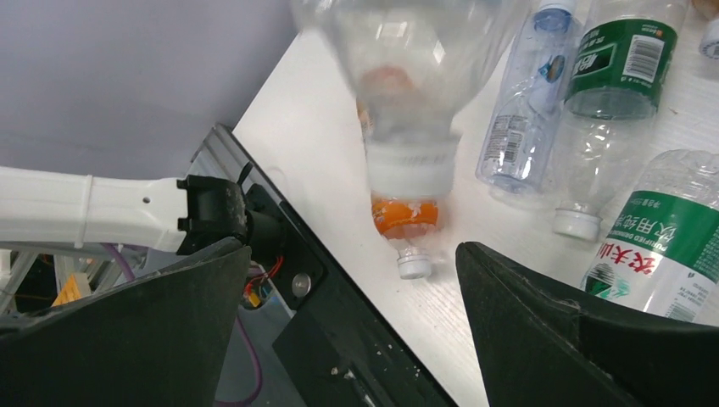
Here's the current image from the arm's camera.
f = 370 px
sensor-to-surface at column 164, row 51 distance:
0.544 m
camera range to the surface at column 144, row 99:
0.574 m
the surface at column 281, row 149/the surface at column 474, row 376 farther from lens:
The surface at column 281, row 149
